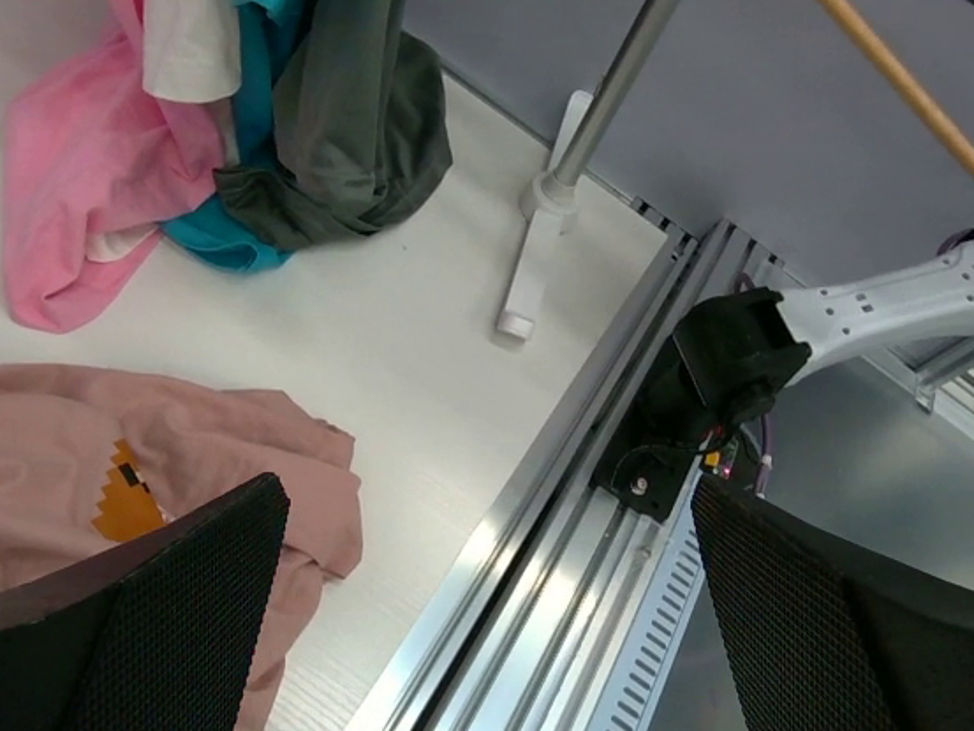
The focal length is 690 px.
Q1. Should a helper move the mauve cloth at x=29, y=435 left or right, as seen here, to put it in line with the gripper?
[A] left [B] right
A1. B

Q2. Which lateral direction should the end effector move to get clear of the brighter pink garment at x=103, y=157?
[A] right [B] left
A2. A

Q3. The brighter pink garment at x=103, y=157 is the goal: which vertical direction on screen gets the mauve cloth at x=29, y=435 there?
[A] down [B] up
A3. B

